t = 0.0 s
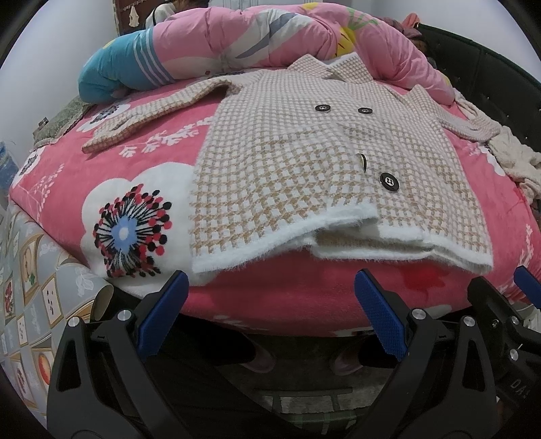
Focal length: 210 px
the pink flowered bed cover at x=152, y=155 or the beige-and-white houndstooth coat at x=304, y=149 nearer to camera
The beige-and-white houndstooth coat.

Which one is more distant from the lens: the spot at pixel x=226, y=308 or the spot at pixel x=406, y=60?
The spot at pixel x=406, y=60.

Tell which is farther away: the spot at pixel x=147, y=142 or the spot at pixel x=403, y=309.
The spot at pixel x=147, y=142.

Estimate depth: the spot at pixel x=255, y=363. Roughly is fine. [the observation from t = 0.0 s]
48 centimeters.

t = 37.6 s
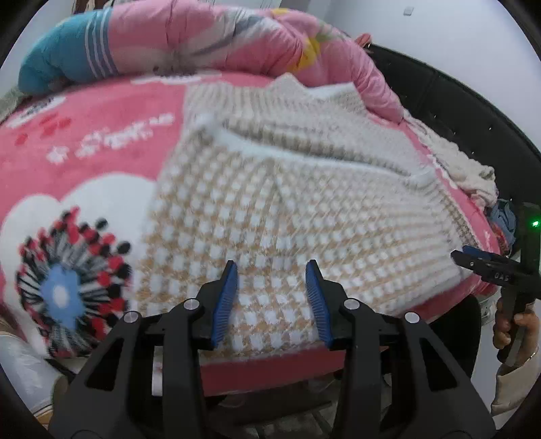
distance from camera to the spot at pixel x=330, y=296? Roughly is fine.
9 centimeters.

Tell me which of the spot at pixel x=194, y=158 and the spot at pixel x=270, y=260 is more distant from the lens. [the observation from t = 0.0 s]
The spot at pixel x=194, y=158.

